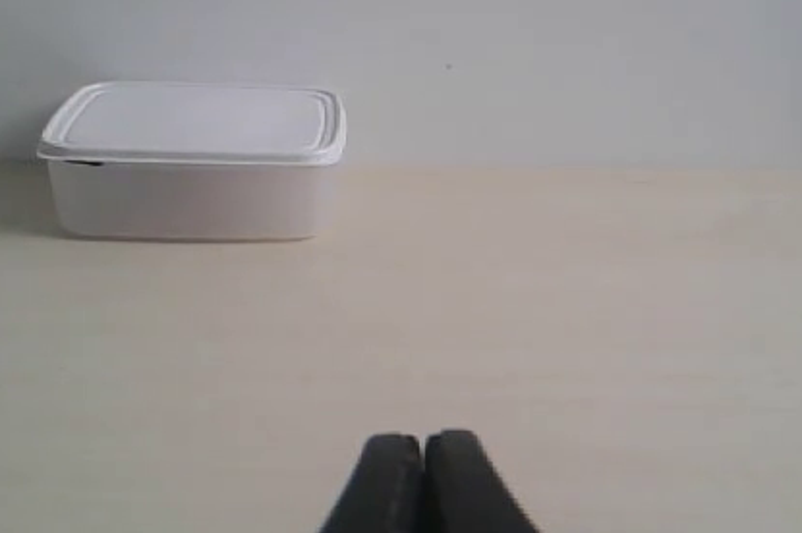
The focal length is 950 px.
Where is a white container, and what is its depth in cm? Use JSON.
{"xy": [167, 161], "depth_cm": 57.7}
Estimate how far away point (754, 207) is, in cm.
68.6
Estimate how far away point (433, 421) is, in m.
0.452
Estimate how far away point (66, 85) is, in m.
0.687
